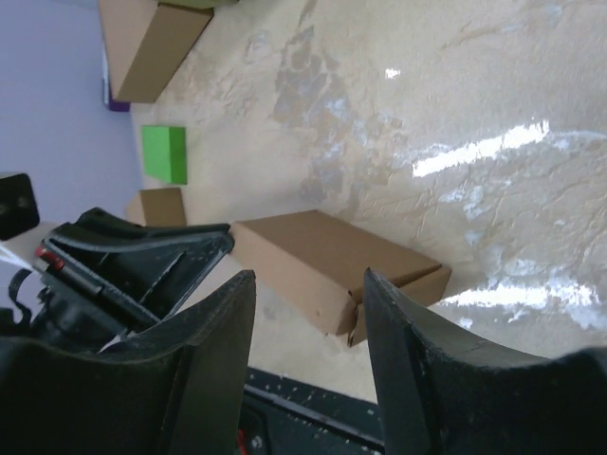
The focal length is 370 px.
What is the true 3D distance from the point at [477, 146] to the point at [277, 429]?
38.2 cm
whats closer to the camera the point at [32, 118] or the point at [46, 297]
the point at [46, 297]
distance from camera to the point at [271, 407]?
43.8 cm
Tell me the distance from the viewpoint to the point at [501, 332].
21.4 cm
